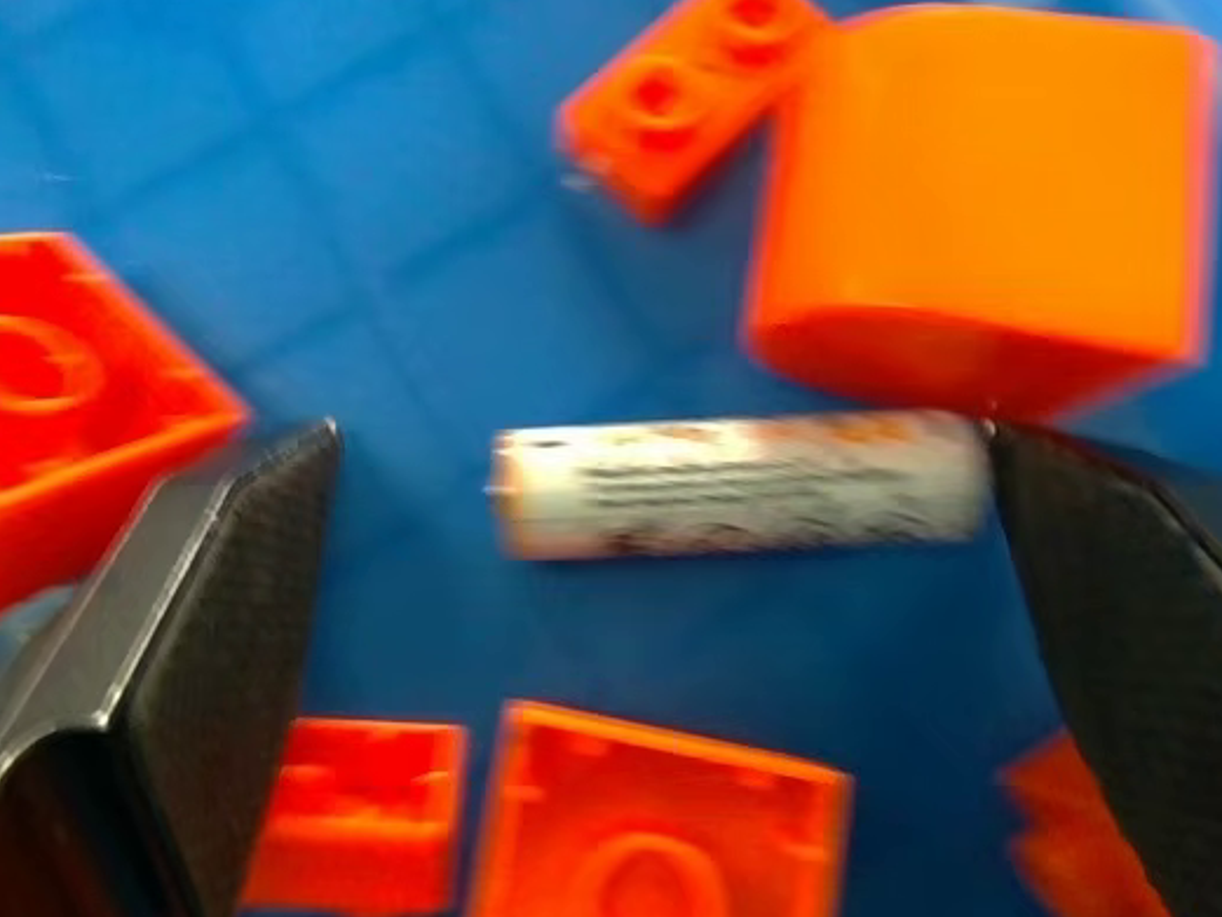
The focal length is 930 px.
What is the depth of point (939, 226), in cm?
8.2
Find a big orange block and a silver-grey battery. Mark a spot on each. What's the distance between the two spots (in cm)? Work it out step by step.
Big orange block: pixel (981, 198), depth ≈ 8.2 cm
Silver-grey battery: pixel (740, 486), depth ≈ 9.5 cm
Difference across the image ≈ 3.3 cm
Depth difference = 9.5 - 8.2 = 1.3 cm
Straight-line distance = √(difference across the image² + depth difference²) = √(3.3² + 1.3²) = 3.5 cm
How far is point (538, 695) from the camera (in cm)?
10.1
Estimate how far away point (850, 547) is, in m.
0.101
